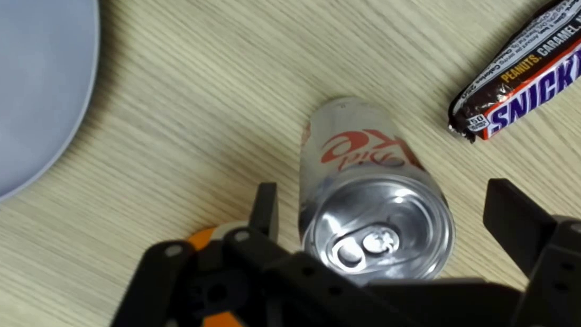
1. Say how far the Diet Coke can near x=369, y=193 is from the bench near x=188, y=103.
About 137 mm.
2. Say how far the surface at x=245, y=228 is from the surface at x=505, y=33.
About 180 mm.
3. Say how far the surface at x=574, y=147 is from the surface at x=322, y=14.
About 173 mm.
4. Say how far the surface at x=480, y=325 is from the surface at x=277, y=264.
About 48 mm.
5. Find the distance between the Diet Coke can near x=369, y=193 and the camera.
133 mm, roughly.
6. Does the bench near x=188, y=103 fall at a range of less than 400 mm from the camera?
yes
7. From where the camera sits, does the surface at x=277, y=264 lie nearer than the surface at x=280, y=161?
yes
